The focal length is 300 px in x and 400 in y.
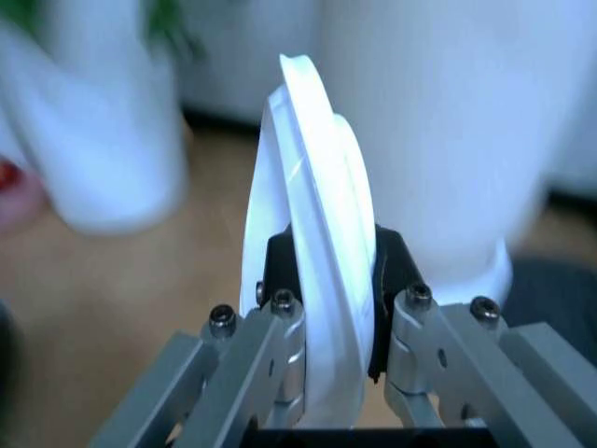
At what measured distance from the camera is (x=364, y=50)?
378 millimetres

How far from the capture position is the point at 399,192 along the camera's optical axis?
41.1cm

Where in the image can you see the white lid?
[312, 279]

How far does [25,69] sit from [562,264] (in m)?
1.140

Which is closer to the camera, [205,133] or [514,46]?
[514,46]

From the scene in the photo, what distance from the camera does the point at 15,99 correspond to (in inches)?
25.13

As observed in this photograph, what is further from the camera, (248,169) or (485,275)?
(248,169)

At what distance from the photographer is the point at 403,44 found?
0.341m

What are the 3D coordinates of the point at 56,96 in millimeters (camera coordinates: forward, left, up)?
(602, 476, 198)

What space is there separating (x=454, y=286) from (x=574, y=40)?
270 mm

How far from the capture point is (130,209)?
75.5 centimetres

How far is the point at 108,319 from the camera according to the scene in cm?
60.9

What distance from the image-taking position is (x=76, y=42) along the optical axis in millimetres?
559

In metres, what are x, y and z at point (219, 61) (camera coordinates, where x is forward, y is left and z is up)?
(1.036, 0.257, 0.429)

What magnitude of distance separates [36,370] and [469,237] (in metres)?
0.738

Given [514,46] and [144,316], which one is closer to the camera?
[514,46]

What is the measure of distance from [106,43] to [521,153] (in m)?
0.709

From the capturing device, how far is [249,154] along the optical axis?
1.038 meters
